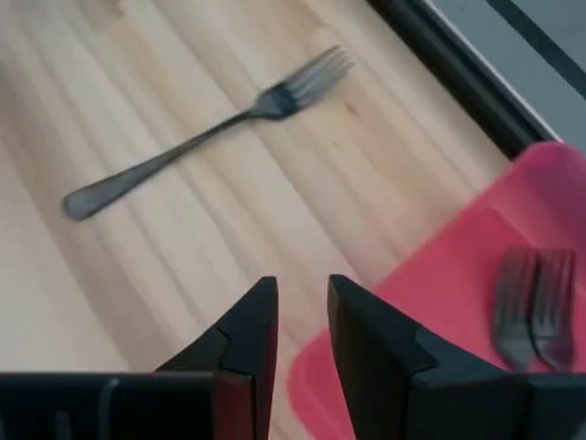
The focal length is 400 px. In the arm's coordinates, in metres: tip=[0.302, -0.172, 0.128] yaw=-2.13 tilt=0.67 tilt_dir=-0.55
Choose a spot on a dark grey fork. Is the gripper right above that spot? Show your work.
Dark grey fork: pixel (294, 93)
Where the gripper would land: (288, 322)
Gap right in the image ~ 0.007 m
Gap up in the image ~ 0.152 m
Image right, in the arm's axes = (cos(yaw), sin(yaw)) = (cos(-2.13), sin(-2.13)) = (-0.531, -0.848)
Image up, in the arm's axes = (-sin(yaw), cos(yaw)) = (0.848, -0.531)
Move = gap right * image right + gap up * image up = 0.007 * (-0.531, -0.848) + 0.152 * (0.848, -0.531) = (0.125, -0.087) m
Goal = tip + move = (0.302, -0.172) + (0.125, -0.087) = (0.427, -0.259) m
Distance to move = sqrt(0.125**2 + (-0.087)**2) = 0.152 m
Lined up (within 0.02 m)? 0.152 >= 0.02, so no
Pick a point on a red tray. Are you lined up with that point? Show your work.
Red tray: pixel (553, 205)
Where the gripper would land: (288, 322)
Gap right in the image ~ 0.155 m
Gap up in the image ~ 0.064 m
Image right, in the arm's axes = (cos(yaw), sin(yaw)) = (cos(-2.13), sin(-2.13)) = (-0.531, -0.848)
Image up, in the arm's axes = (-sin(yaw), cos(yaw)) = (0.848, -0.531)
Move = gap right * image right + gap up * image up = 0.155 * (-0.531, -0.848) + 0.064 * (0.848, -0.531) = (-0.028, -0.165) m
Goal = tip + move = (0.302, -0.172) + (-0.028, -0.165) = (0.274, -0.337) m
Distance to move = sqrt((-0.028)**2 + (-0.165)**2) = 0.167 m
Lined up (within 0.02 m)? 0.167 >= 0.02, so no
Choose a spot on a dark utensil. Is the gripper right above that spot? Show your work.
Dark utensil: pixel (553, 300)
Where the gripper would land: (288, 322)
Gap right in the image ~ 0.155 m
Gap up in the image ~ 0.012 m
Image right, in the arm's axes = (cos(yaw), sin(yaw)) = (cos(-2.13), sin(-2.13)) = (-0.531, -0.848)
Image up, in the arm's axes = (-sin(yaw), cos(yaw)) = (0.848, -0.531)
Move = gap right * image right + gap up * image up = 0.155 * (-0.531, -0.848) + 0.012 * (0.848, -0.531) = (-0.072, -0.138) m
Goal = tip + move = (0.302, -0.172) + (-0.072, -0.138) = (0.230, -0.310) m
Distance to move = sqrt((-0.072)**2 + (-0.138)**2) = 0.156 m
Lined up (within 0.02 m)? 0.156 >= 0.02, so no
